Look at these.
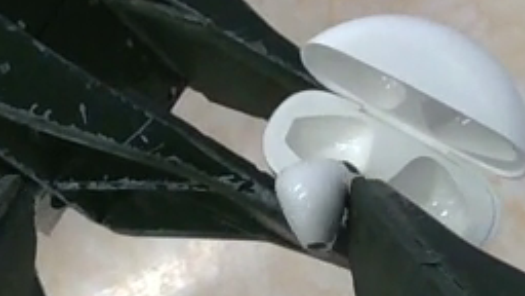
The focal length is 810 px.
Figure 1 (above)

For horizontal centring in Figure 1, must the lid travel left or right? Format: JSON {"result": "left"}
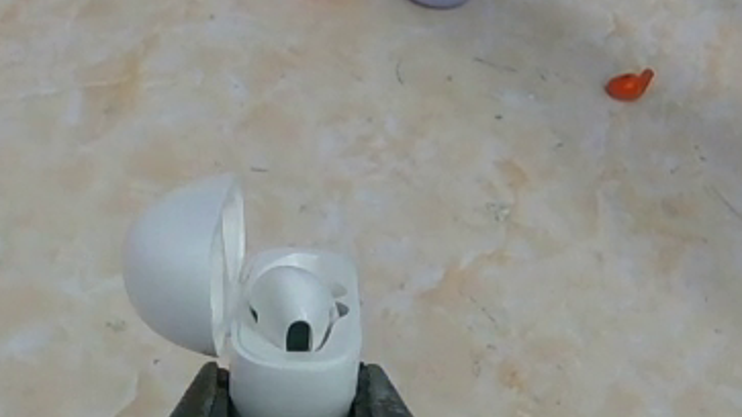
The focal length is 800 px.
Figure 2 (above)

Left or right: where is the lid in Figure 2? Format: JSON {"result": "left"}
